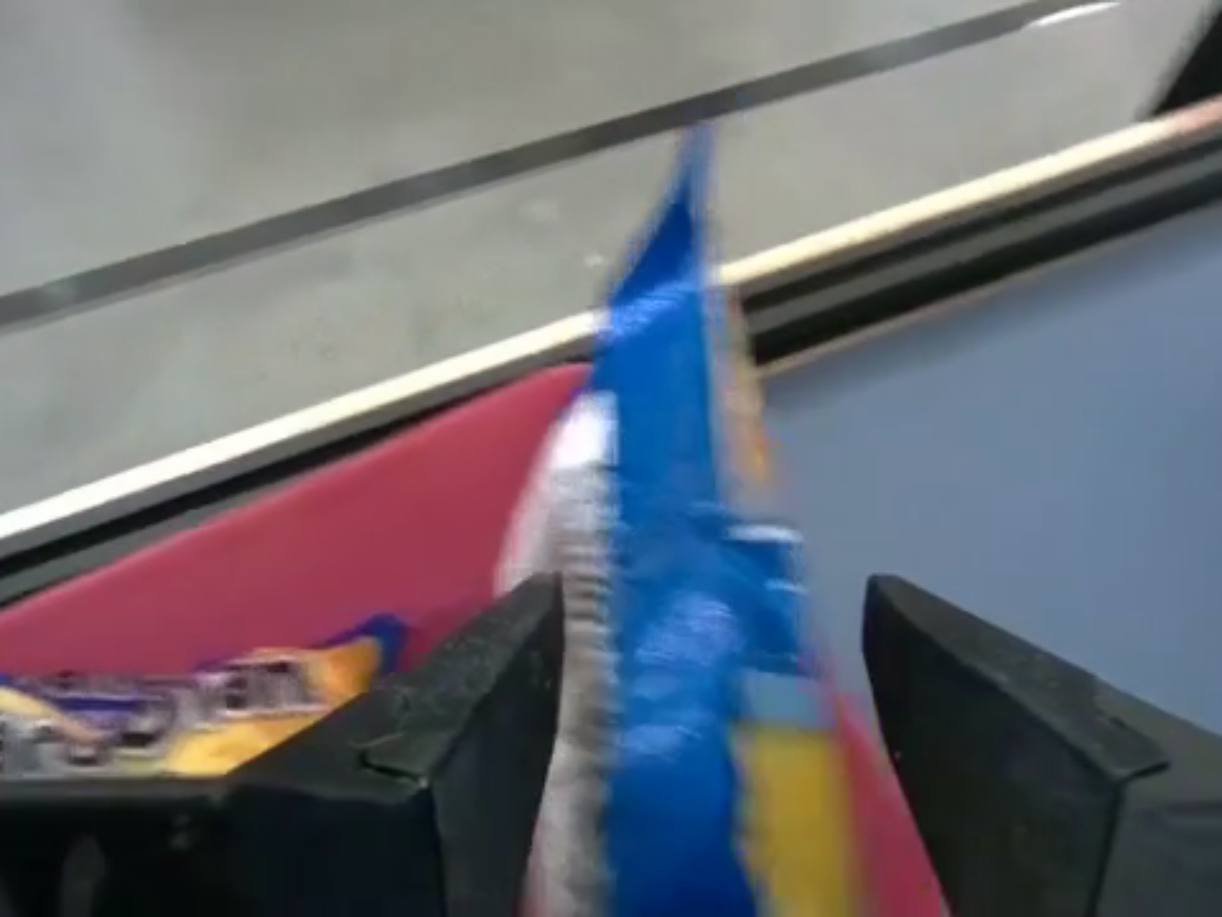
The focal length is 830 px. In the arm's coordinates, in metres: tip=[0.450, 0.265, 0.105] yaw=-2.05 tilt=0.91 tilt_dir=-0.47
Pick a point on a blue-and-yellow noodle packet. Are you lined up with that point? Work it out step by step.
Blue-and-yellow noodle packet: pixel (673, 587)
Spot straight below the gripper: (717, 609)
Offset right in the image ≈ -0.006 m
Offset up in the image ≈ -0.002 m
Image right, in the arm's axes = (cos(yaw), sin(yaw)) = (cos(-2.05), sin(-2.05)) = (-0.461, -0.887)
Image up, in the arm's axes = (-sin(yaw), cos(yaw)) = (0.887, -0.461)
Move = offset right * image right + offset up * image up = -0.006 * (-0.461, -0.887) + (-0.002) * (0.887, -0.461) = (0.001, 0.006) m
Goal = tip + move = (0.450, 0.265) + (0.001, 0.006) = (0.451, 0.271) m
Length of the move = sqrt(0.001^2 + 0.006^2) = 0.006 m
Lined up (within 0.02 m)? 0.006 < 0.02, so yes
